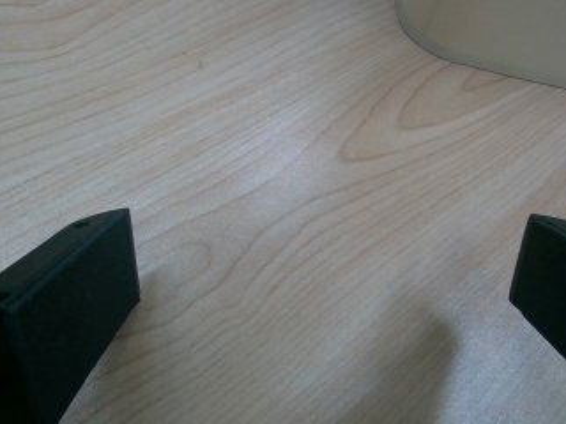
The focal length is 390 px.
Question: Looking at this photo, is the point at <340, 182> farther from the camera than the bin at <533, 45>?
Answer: no

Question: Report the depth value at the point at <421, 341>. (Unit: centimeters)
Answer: Estimated at 10.2 cm.

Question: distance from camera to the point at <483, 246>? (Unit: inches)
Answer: It's about 4.7 in away.

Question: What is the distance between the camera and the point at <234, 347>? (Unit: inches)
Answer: Estimated at 3.8 in.

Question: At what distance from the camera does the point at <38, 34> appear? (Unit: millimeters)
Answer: About 138 mm.

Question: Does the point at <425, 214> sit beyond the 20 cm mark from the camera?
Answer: no

